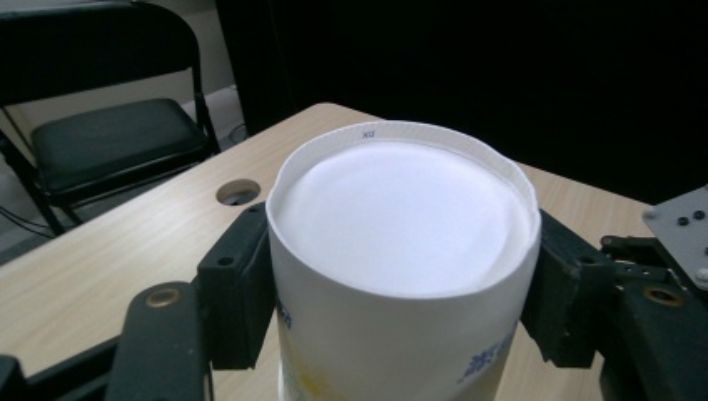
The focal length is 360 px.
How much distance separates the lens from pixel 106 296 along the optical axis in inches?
11.83

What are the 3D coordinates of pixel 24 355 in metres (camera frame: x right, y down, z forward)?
(-0.239, 0.111, 0.261)

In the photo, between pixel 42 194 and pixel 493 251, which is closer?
pixel 493 251

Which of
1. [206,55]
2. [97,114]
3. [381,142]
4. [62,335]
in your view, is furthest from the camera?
[206,55]

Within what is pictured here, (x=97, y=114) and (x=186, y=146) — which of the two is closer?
(x=186, y=146)

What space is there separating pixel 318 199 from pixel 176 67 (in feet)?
3.152

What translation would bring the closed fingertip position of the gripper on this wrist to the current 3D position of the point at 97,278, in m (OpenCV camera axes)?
(-0.234, 0.060, 0.201)

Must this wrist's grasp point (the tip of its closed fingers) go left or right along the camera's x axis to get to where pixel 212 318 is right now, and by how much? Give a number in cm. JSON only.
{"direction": "left", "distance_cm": 3.8}

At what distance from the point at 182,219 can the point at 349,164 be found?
13.28 inches

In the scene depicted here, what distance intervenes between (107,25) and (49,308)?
0.664 m

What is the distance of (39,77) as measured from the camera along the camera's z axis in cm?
72.5

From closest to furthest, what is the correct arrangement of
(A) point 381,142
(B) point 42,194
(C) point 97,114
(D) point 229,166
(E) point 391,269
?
1. (E) point 391,269
2. (A) point 381,142
3. (D) point 229,166
4. (B) point 42,194
5. (C) point 97,114

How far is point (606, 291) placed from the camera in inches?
2.72

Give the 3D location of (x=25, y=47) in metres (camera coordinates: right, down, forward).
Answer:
(-0.615, -0.287, 0.675)

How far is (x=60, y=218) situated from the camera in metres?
1.193

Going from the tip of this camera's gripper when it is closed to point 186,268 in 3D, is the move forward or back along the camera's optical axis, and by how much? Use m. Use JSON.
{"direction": "forward", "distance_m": 0.211}

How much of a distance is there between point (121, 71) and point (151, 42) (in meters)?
0.094

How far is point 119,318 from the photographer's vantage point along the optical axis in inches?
11.18

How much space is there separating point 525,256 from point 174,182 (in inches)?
17.15

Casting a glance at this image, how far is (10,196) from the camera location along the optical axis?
4.278 ft

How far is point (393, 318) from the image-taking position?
0.061 m

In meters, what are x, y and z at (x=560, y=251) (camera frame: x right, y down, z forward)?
(0.043, 0.010, 0.075)

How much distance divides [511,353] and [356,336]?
0.246 metres

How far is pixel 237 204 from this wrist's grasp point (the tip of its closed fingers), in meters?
0.315

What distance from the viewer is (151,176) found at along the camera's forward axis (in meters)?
0.937

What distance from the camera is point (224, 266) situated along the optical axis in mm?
70

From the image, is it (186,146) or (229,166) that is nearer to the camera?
(229,166)
